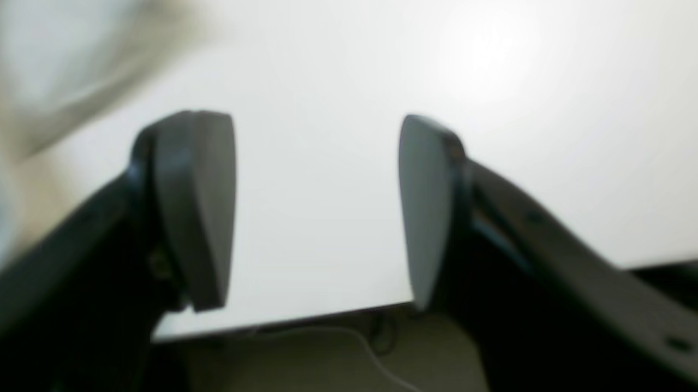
Give me the range from the camera to point (x=14, y=78). Reply in plain English.
The camera is 181 mm from point (x=14, y=78).
Where along the depth axis is point (x=117, y=192), counting from the camera? Reply in plain English.
Roughly 83 mm.
Report the depth value at point (x=526, y=219). Reply in plain English.
The depth is 80 mm.
how about point (x=321, y=380), is it farther than 500 mm from the camera
Write 1 for yes and 0 for no.
1
Give me the difference in range between point (x=607, y=111) and point (x=39, y=89), the first being farther. Reply in plain English.
Point (x=607, y=111) is farther by 66 mm.
Tell me how far it is between point (x=526, y=219) and point (x=14, y=78). Reply in plain English.
It's about 201 mm.
how far apart point (x=143, y=7) and point (x=117, y=192)
Reply in plain English.
144 mm or so.
What is the distance between the camera and point (x=143, y=7)? Reply in plain English.
193 mm from the camera.
